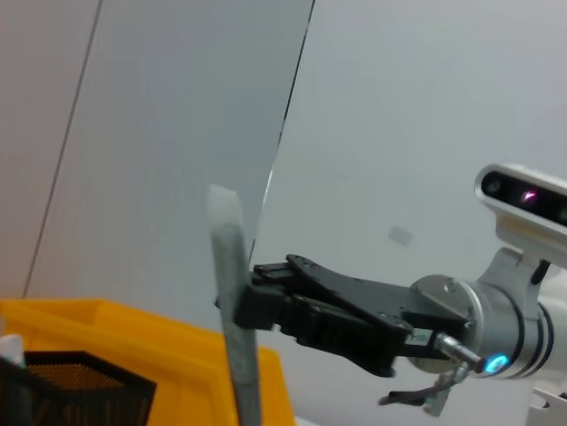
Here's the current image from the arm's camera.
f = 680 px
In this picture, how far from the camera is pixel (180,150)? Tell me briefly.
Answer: Measured from the camera, pixel (180,150) is 30.1 in away.
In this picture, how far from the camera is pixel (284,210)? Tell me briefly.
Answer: Measured from the camera, pixel (284,210) is 38.3 in away.
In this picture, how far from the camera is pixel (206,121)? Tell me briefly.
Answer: Measured from the camera, pixel (206,121) is 31.5 in away.
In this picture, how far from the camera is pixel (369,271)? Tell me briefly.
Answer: Measured from the camera, pixel (369,271) is 36.6 in away.
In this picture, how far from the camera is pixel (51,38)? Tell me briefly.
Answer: Measured from the camera, pixel (51,38) is 22.2 in away.
